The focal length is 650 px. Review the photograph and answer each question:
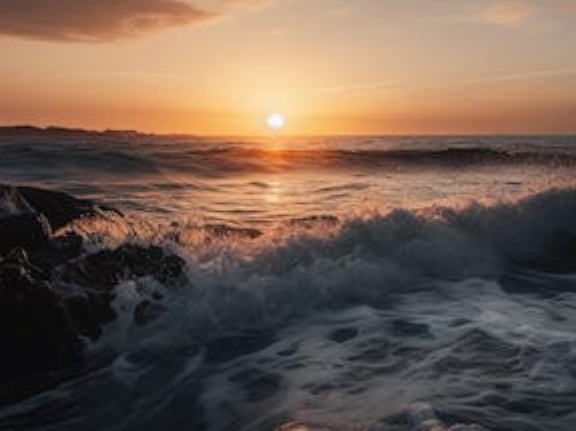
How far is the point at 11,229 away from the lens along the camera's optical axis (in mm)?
7289

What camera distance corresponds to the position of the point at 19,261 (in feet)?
19.0

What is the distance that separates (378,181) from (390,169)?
6.41 metres

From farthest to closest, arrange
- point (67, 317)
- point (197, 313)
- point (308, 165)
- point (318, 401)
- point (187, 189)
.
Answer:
point (308, 165) > point (187, 189) > point (197, 313) > point (67, 317) > point (318, 401)

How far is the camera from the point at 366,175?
89.5ft

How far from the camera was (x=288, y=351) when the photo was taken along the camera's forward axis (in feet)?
19.1

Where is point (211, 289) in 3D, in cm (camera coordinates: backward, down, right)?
(-715, 81, -81)

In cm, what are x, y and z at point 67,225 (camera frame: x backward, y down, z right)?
(-977, 15, -318)

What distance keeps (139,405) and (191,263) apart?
3.12 metres

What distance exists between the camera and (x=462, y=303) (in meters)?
7.29

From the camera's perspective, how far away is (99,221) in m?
10.0

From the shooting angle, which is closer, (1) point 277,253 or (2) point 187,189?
(1) point 277,253

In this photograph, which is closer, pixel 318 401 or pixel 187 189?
pixel 318 401

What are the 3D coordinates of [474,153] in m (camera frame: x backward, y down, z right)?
(-37.39, -3.60, 10.87)

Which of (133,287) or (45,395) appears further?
(133,287)

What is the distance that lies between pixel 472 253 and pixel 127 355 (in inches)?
214

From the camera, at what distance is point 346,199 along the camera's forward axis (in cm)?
1782

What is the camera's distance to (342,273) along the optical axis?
7.89 metres

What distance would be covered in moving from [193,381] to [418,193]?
14.9 metres

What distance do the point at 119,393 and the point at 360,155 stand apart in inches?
1320

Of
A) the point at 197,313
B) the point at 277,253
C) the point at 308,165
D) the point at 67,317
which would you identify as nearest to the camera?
the point at 67,317

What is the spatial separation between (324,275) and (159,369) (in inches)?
111

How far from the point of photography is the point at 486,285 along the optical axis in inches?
325
